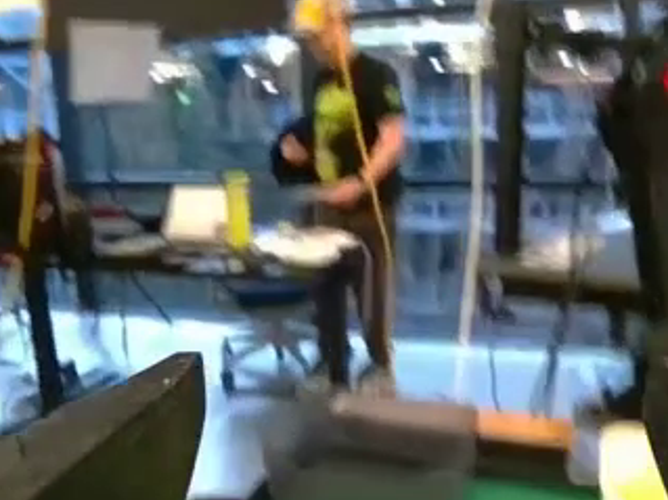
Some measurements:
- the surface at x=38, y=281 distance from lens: 258.5 cm
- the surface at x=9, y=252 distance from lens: 257.0 cm
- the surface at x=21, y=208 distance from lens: 247.4 cm
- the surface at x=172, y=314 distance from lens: 398.0 cm
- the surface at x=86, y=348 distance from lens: 367.6 cm
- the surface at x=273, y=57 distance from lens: 347.0 cm
